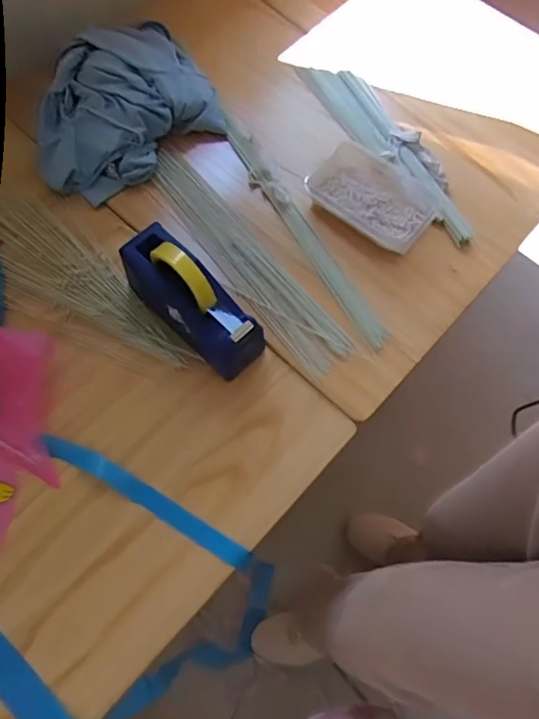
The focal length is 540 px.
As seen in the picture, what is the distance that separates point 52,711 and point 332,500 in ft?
2.277

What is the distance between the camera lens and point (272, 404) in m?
0.707

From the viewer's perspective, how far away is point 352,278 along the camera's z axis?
2.541 feet

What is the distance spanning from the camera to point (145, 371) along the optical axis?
0.710 metres

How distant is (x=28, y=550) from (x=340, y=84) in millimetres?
826

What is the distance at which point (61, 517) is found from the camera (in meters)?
0.643

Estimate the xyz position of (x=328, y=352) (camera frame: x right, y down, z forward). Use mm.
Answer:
(79, -10, 724)

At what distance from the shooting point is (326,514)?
1.147 meters

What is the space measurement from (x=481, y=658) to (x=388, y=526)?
2.157ft

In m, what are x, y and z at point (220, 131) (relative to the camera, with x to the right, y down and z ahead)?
(-0.078, -0.360, 0.853)

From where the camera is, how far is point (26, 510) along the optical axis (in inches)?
25.29

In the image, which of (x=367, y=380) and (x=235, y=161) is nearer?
(x=367, y=380)

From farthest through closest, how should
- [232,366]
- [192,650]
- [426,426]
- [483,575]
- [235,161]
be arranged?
1. [426,426]
2. [192,650]
3. [235,161]
4. [232,366]
5. [483,575]

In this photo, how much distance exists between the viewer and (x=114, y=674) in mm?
587

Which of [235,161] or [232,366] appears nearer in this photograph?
[232,366]

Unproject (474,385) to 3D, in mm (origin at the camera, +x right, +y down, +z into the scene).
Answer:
(459, 58, 1210)

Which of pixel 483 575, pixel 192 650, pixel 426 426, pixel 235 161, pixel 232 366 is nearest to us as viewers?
pixel 483 575

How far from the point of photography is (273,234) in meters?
0.789

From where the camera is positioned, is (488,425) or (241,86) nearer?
(241,86)

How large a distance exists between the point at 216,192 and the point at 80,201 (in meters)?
0.202

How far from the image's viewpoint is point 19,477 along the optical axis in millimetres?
653

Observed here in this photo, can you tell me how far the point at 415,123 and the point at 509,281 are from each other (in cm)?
62.1

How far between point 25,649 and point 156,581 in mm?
151
